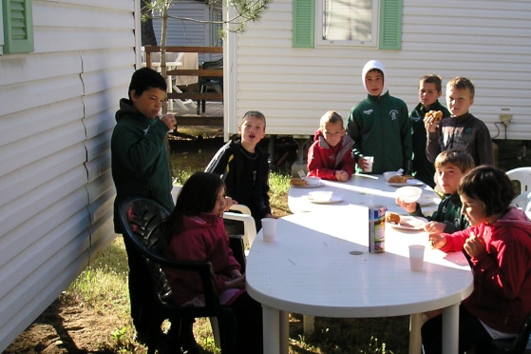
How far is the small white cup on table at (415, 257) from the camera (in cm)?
345.1
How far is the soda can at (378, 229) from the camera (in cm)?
371.3
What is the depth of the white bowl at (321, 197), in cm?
492.2
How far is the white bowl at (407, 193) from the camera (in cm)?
477.7
